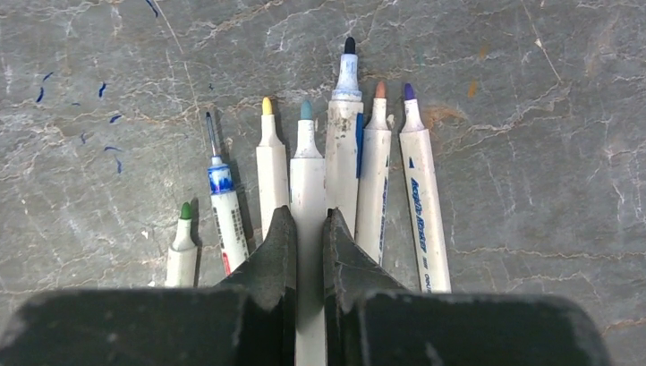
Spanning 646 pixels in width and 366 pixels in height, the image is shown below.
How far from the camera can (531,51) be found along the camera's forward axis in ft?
0.55

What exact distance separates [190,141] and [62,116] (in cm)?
5.8

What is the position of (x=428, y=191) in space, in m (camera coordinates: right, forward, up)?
(0.045, 0.167, -0.004)

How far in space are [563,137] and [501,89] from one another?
0.118 ft

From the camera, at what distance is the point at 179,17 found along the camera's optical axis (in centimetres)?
16.4

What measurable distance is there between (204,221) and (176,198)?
0.64 inches

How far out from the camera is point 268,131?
6.55 inches

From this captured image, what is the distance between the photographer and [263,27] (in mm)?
165

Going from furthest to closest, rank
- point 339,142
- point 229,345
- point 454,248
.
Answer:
point 454,248 > point 339,142 > point 229,345

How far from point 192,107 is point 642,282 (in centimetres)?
22.4

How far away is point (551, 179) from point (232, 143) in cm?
14.6

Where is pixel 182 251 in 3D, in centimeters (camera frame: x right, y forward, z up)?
(-6.2, 17.2, -3.0)

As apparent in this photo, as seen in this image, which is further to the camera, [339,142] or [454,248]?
[454,248]

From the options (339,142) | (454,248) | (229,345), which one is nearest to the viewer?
(229,345)

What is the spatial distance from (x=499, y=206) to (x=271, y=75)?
11.9 cm

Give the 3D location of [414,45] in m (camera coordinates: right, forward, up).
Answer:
(0.040, 0.167, 0.060)

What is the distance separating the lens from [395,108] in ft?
0.56

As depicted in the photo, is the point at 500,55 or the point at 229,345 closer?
the point at 229,345

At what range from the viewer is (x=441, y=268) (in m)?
0.17

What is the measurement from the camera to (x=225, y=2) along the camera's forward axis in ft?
0.54

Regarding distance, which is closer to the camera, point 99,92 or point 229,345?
point 229,345

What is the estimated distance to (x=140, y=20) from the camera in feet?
0.54

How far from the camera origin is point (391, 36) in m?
0.17
